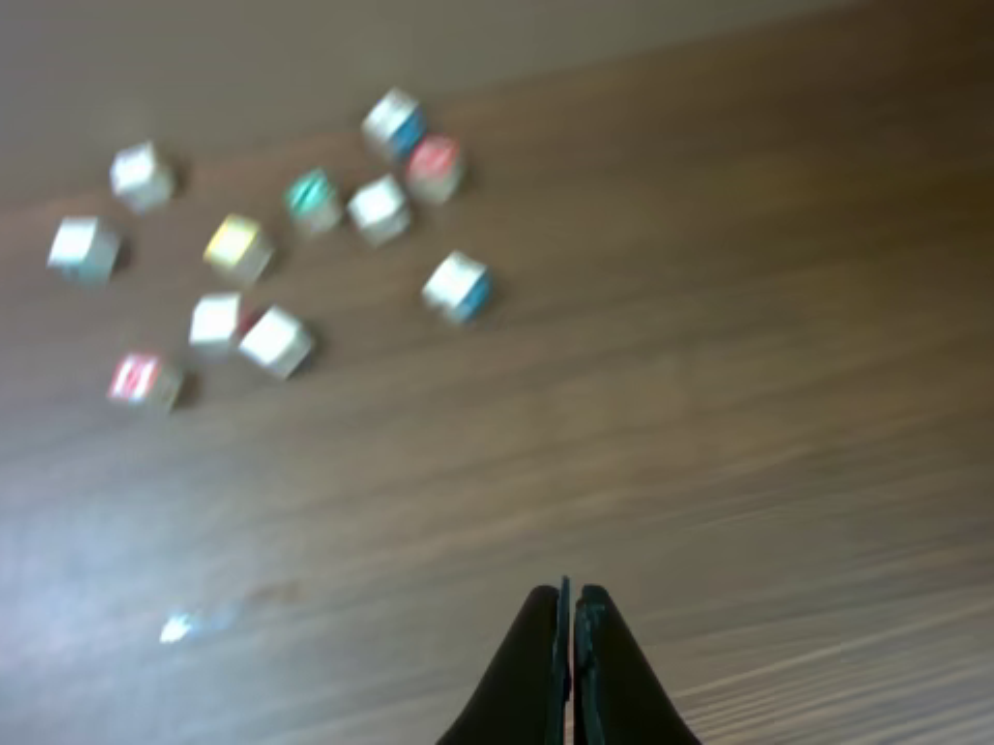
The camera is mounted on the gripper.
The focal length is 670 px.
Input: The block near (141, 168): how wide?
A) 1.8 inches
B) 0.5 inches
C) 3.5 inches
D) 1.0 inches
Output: A
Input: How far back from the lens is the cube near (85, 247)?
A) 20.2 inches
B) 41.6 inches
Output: A
